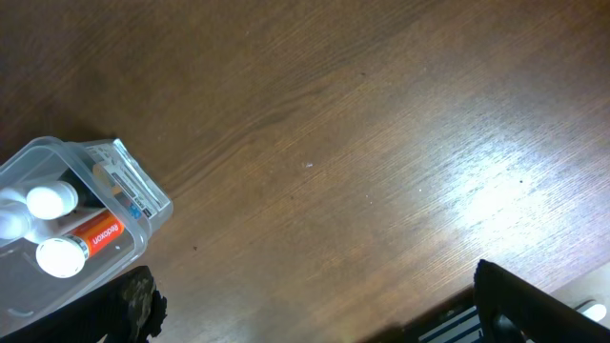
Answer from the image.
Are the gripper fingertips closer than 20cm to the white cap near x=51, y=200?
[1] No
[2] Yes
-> 1
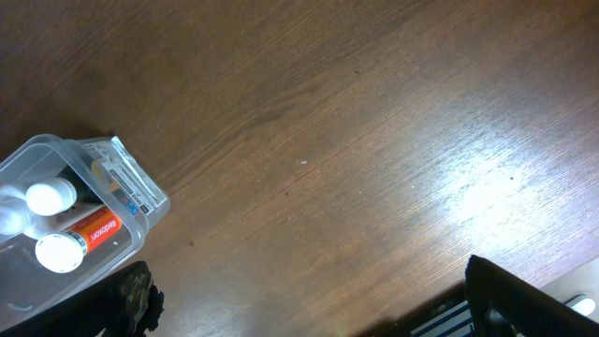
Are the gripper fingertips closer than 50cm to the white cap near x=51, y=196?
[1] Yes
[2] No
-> 1
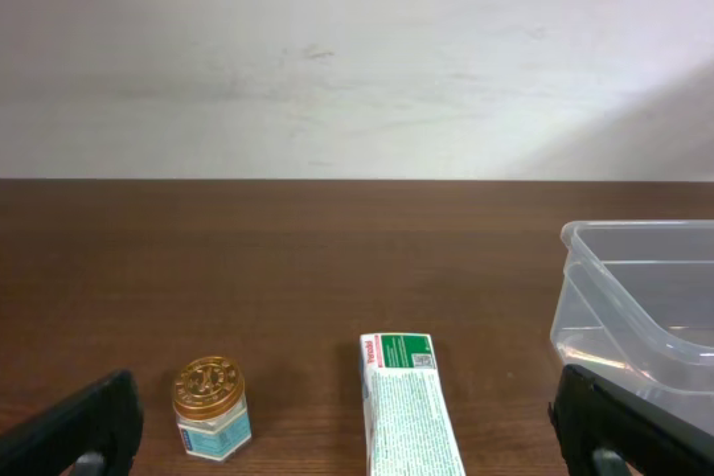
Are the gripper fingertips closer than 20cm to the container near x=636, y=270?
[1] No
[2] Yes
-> 1
